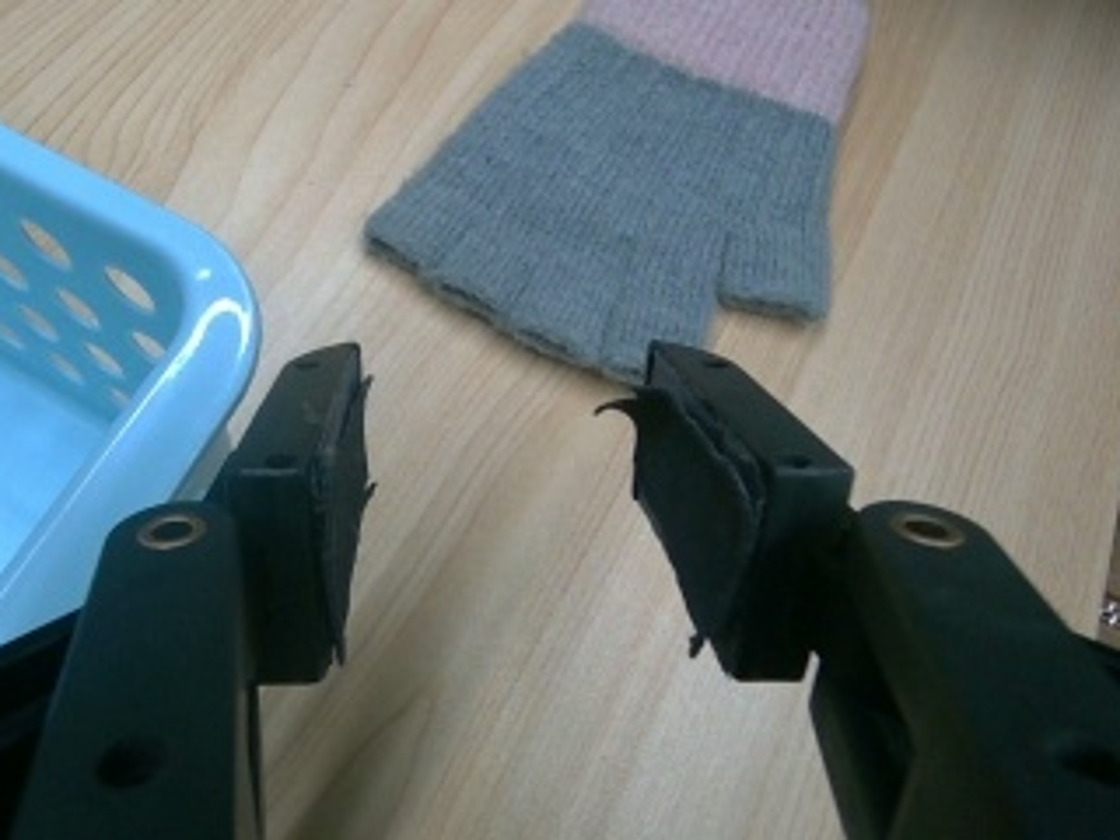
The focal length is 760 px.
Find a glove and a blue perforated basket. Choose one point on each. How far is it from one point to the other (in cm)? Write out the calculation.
Glove: at (617, 211), depth ~ 21.0 cm
Blue perforated basket: at (57, 264), depth ~ 11.2 cm
Difference across the image ~ 11.0 cm
Depth difference = 21.0 - 11.2 = 9.8 cm
Total distance = sqrt(difference across the image**2 + depth difference**2) = sqrt(11.0**2 + 9.8**2) = 14.7 cm
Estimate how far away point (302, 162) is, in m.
0.21
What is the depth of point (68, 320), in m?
0.13
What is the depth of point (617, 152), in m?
0.22
